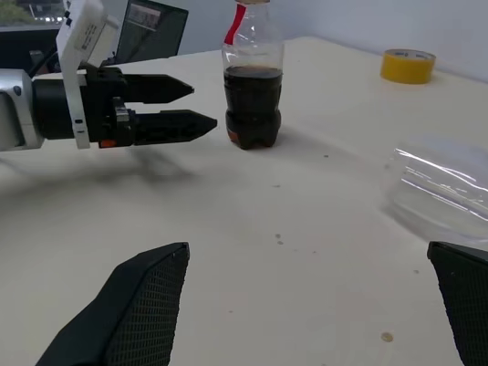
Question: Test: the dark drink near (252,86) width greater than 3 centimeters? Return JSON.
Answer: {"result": true}

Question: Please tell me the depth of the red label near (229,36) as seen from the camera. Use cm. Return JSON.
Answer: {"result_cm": 33.4}

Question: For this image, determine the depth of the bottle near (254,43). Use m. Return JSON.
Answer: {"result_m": 0.332}

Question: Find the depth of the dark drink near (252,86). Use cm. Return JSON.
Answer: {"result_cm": 34.5}

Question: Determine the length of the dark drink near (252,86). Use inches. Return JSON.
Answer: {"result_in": 3.2}

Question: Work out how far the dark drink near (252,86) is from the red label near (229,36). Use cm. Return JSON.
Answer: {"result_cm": 4.9}

